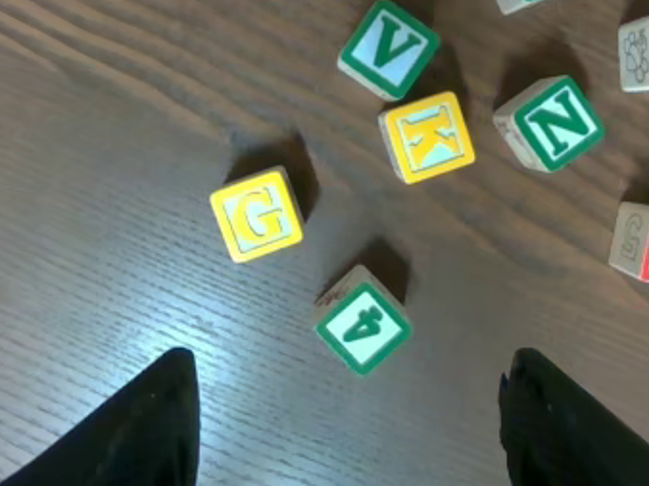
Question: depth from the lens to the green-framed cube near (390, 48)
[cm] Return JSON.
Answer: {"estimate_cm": 24.6}

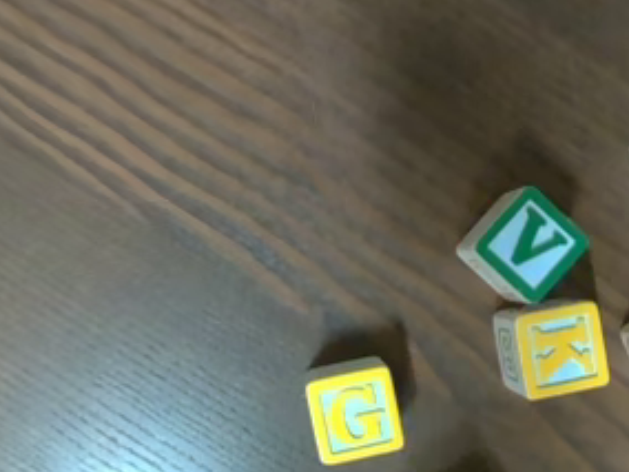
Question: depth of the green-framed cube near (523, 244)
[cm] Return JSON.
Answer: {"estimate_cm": 24.9}

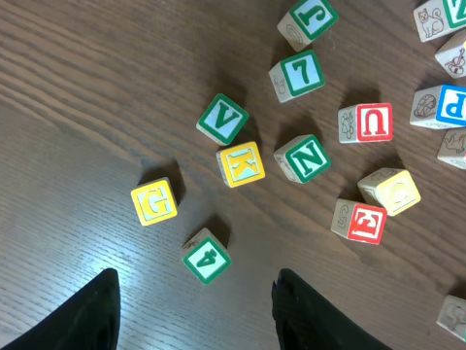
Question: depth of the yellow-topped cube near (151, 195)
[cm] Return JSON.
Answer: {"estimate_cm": 24.8}

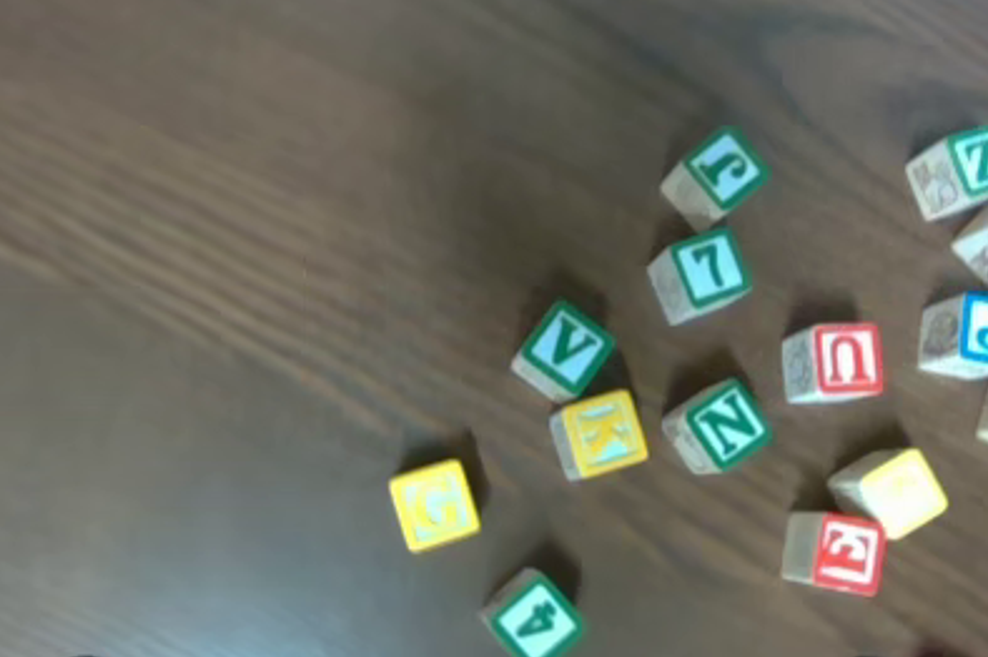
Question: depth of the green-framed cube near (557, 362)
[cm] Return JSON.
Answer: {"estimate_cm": 33.8}

